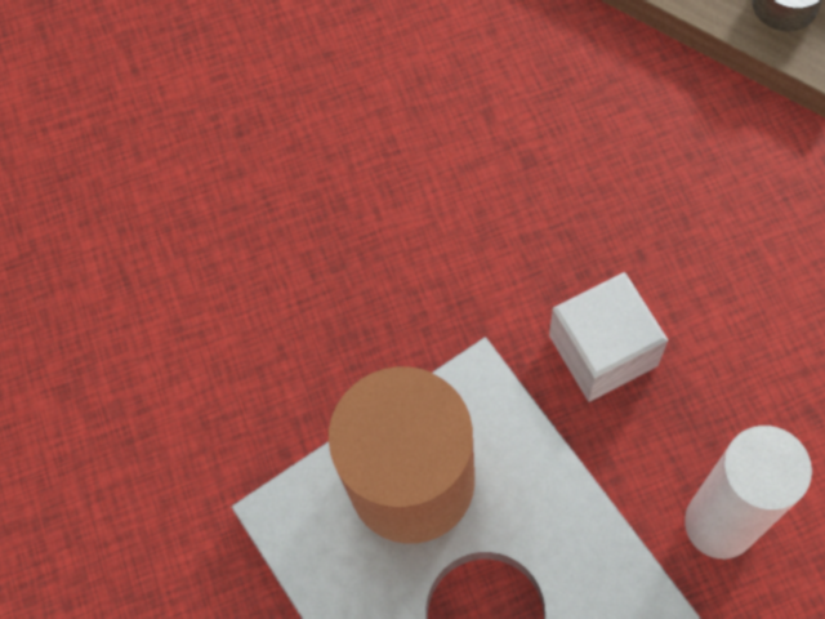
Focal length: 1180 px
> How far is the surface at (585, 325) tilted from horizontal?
About 0°
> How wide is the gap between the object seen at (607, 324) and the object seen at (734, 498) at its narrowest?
About 5 centimeters
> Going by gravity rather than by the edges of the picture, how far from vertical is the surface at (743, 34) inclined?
About 90°
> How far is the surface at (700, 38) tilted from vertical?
About 1°
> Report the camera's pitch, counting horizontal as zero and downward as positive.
About 67°
